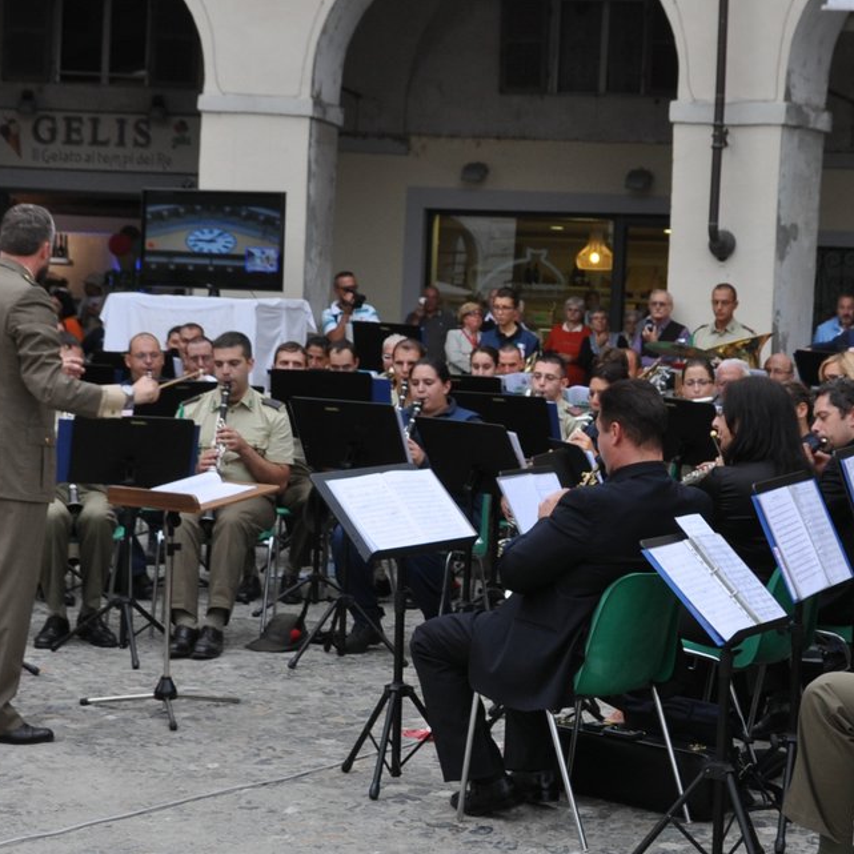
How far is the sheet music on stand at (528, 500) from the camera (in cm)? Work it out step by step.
Edge pixels: (499, 489), (564, 489)
Real size ≈ 23.8 cm
Size in the image = 564 − 499 = 65 px
Focal length ≈ 1900 px
Depth = focal length × real size / size in the image = 1900 × 23.8 / 65 = 695.7 cm
